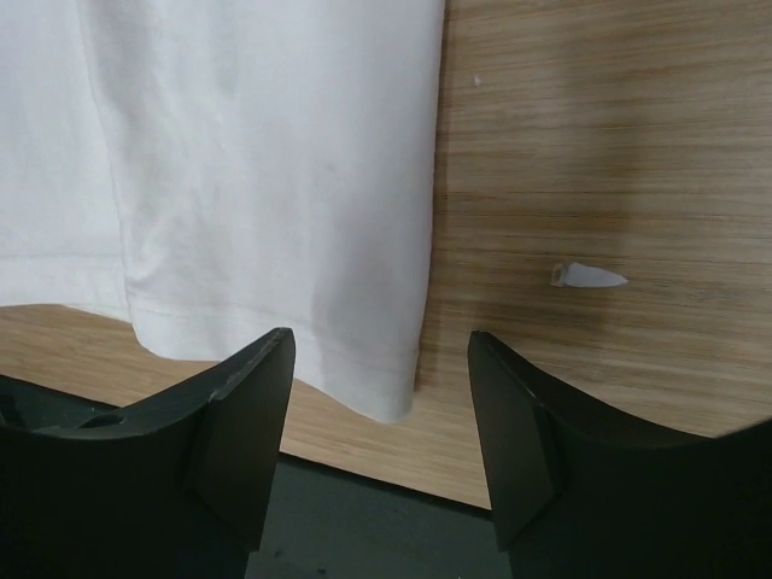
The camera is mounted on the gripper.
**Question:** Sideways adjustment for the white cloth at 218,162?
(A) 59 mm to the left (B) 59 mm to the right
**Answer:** (A)

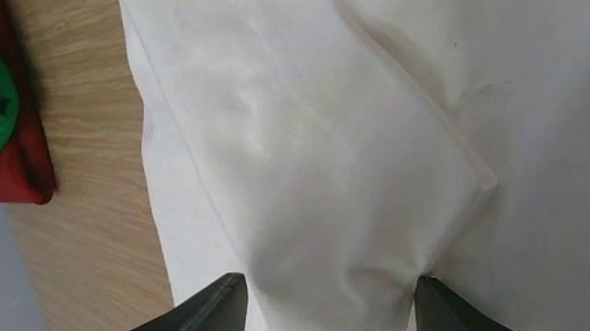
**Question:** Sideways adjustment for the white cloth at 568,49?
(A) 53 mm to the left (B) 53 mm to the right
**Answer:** (B)

